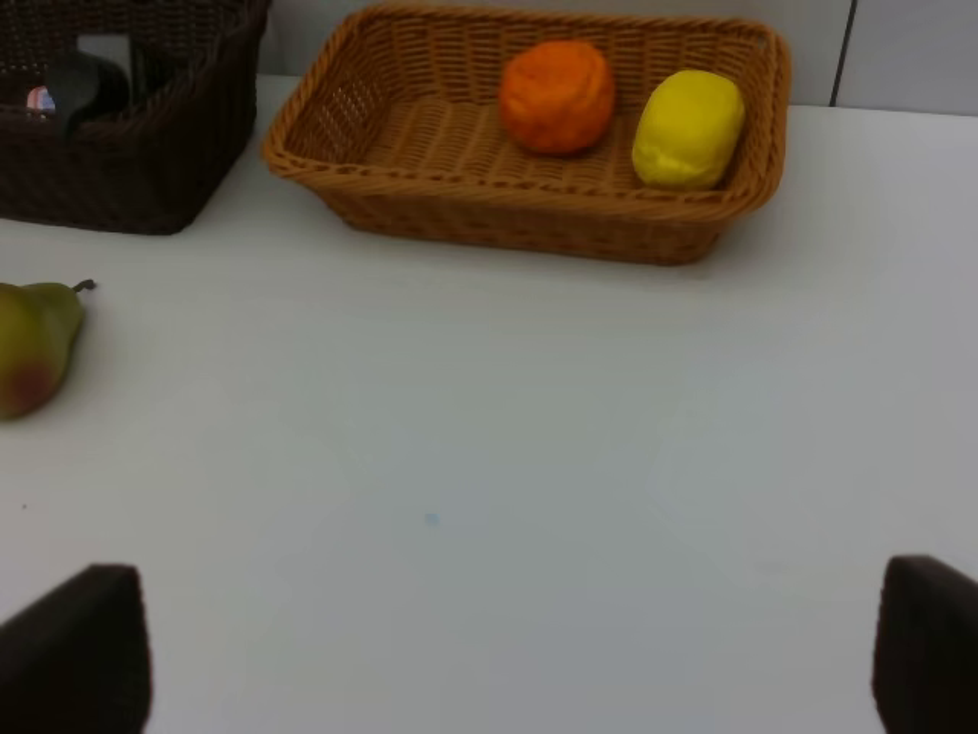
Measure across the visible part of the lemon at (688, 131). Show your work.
True span ≈ 5.7 cm
Edge pixels: (641, 116), (734, 147)
Span in the image = √((734 − 641)² + (147 − 116)²) = 98 px
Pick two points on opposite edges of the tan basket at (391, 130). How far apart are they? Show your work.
True span ≈ 29.7 cm
Edge pixels: (275, 123), (785, 146)
Span in the image = √((785 − 275)² + (146 − 123)²) = 511 px
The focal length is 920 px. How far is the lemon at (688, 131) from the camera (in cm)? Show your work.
Depth = focal length × true span ÷ span in the image = 920 × 5.7 ÷ 98 = 53.5 cm
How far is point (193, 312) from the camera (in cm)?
55.8
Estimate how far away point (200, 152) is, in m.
0.583
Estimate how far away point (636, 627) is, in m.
0.397
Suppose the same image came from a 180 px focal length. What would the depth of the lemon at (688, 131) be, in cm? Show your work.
Depth = focal length × true span ÷ span in the image = 180 × 5.7 ÷ 98 = 10.5 cm
